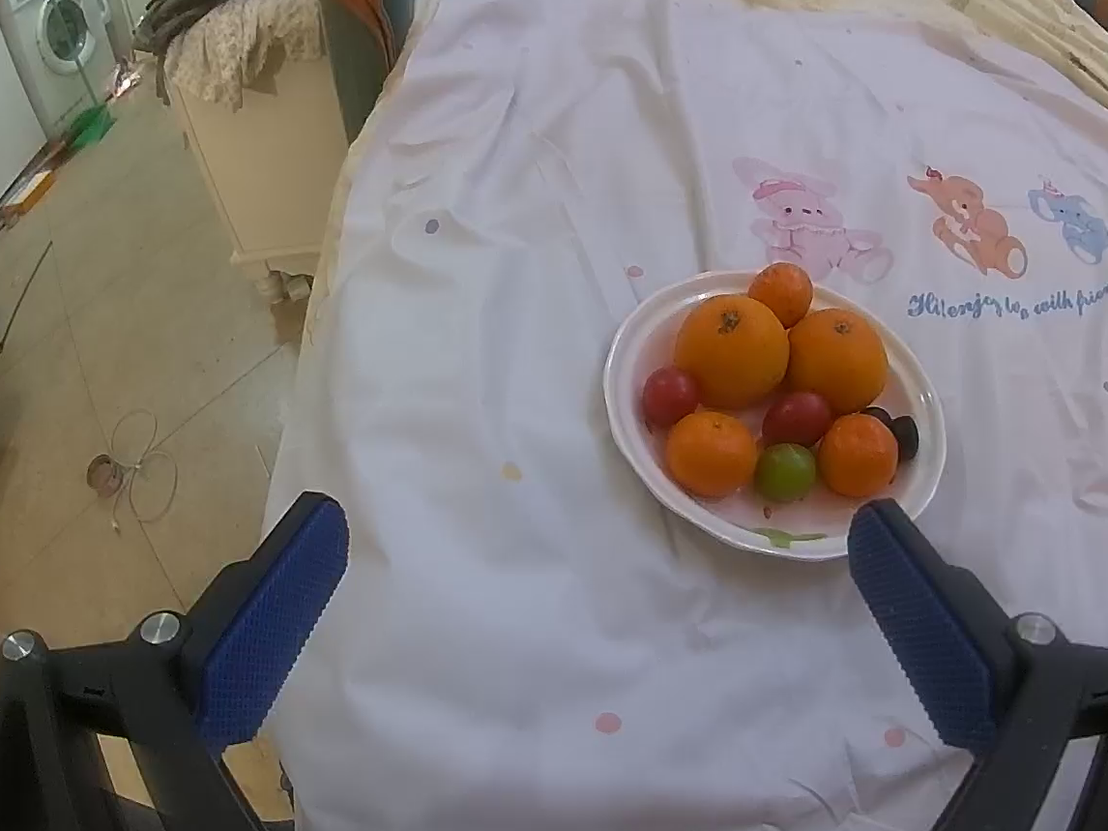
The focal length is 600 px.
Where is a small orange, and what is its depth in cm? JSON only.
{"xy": [714, 454], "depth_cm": 27.7}
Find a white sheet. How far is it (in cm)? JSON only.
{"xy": [546, 694], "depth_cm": 21.2}
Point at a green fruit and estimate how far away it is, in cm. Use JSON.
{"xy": [783, 476], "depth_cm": 28.4}
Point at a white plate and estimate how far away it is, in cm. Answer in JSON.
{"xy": [810, 528], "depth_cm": 27.8}
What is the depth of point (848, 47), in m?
0.709
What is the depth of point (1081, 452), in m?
0.298
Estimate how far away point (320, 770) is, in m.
0.176
